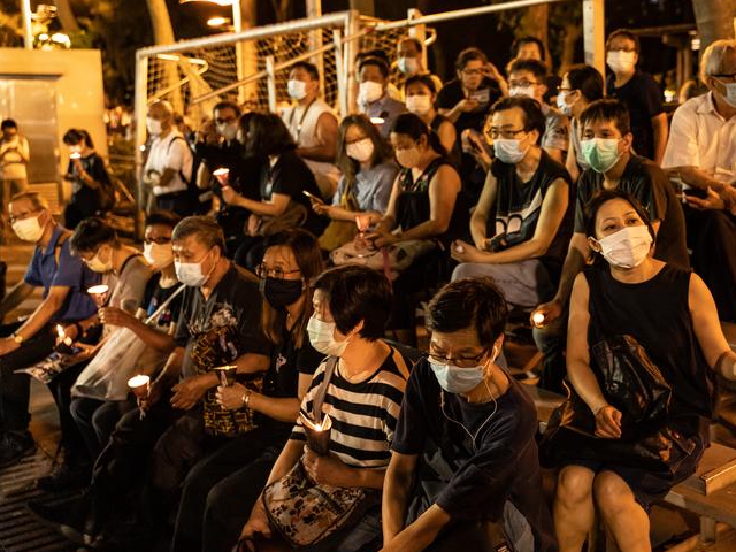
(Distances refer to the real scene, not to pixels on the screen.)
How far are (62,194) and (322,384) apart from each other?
45.9 feet

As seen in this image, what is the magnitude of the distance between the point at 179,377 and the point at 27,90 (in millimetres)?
12632

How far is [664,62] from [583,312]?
26.7m

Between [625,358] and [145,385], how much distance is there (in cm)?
240

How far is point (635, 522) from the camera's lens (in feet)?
12.7

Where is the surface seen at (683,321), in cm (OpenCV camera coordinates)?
(123, 18, 404)

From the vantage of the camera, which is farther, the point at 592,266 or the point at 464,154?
the point at 464,154

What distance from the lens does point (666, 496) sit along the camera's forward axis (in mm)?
4231

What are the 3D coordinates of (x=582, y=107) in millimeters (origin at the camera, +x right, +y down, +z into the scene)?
(1349, -1060, 6535)

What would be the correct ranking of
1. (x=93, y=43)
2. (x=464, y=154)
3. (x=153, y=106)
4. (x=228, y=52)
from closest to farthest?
(x=464, y=154) → (x=153, y=106) → (x=228, y=52) → (x=93, y=43)

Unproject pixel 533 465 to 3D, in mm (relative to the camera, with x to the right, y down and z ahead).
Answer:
(549, 629, 3453)

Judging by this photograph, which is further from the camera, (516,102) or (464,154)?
(464,154)

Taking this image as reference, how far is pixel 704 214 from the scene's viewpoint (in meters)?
5.50

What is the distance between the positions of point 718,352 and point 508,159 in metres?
2.09

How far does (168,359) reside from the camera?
5829mm

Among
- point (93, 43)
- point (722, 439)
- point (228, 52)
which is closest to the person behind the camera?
point (722, 439)

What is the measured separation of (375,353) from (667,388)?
3.66 ft

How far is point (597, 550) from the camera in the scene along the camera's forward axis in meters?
4.19

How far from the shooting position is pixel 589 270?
172 inches

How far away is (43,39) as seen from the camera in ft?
70.0

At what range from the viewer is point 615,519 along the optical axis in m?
3.88

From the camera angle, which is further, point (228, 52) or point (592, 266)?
point (228, 52)

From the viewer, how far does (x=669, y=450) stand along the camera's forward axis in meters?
3.93
